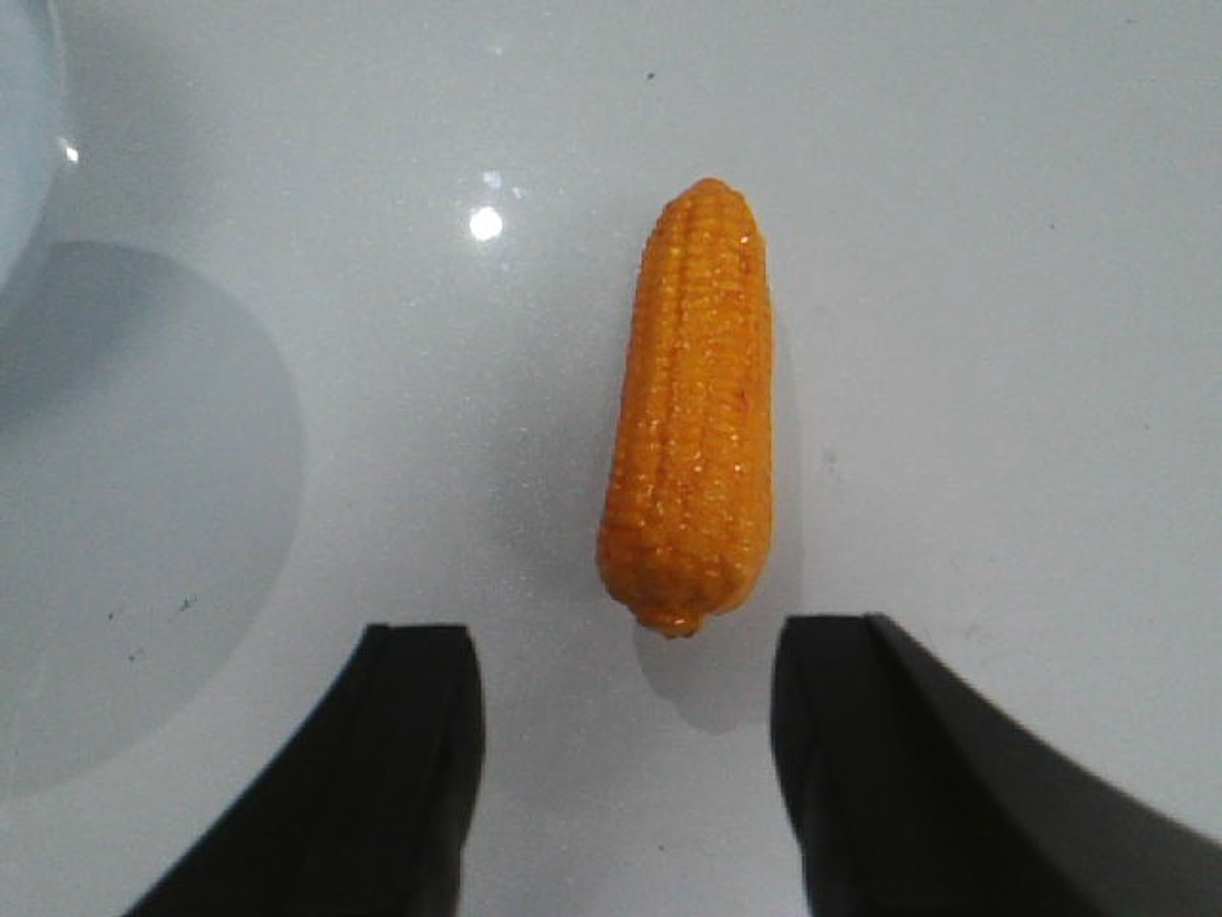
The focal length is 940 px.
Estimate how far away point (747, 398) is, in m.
0.25
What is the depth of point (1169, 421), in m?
0.28
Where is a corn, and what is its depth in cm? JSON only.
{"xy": [684, 533], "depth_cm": 23.4}
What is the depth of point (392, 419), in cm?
30.1
